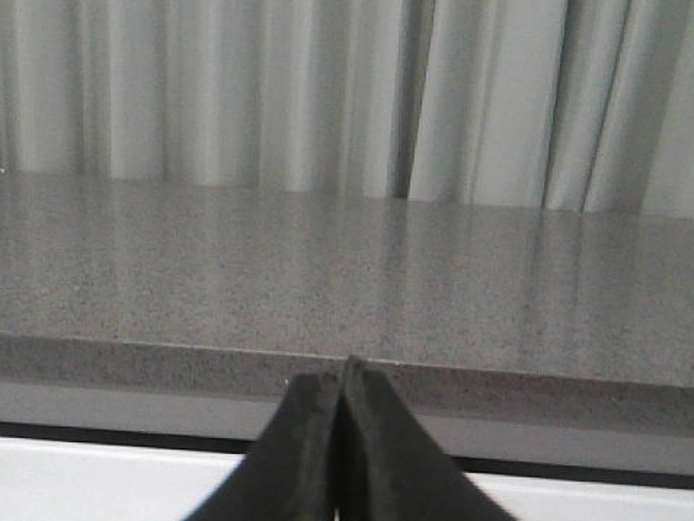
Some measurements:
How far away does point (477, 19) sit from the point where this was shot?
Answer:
111.5 centimetres
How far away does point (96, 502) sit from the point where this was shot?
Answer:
53.5 centimetres
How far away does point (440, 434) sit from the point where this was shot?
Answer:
59.7 centimetres
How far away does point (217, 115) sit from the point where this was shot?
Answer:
114.8 centimetres
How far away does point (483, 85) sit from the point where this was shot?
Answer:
113.9 centimetres
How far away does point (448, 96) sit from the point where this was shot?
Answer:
113.8 centimetres
